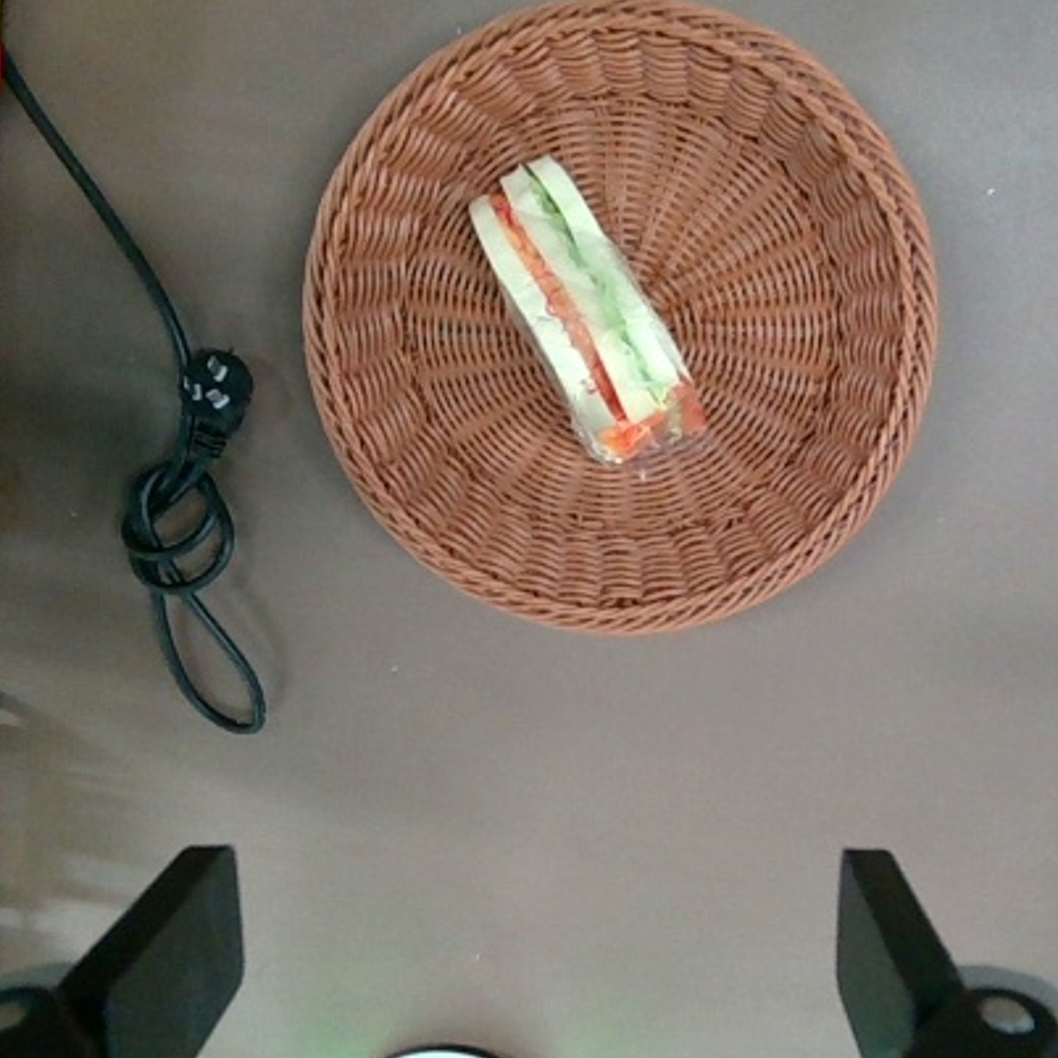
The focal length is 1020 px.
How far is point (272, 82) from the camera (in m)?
0.49
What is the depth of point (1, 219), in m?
0.52
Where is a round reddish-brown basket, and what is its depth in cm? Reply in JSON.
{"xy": [801, 469], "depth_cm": 52.1}
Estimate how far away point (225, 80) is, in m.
0.49
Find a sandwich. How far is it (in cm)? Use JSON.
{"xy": [588, 311], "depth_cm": 42.4}
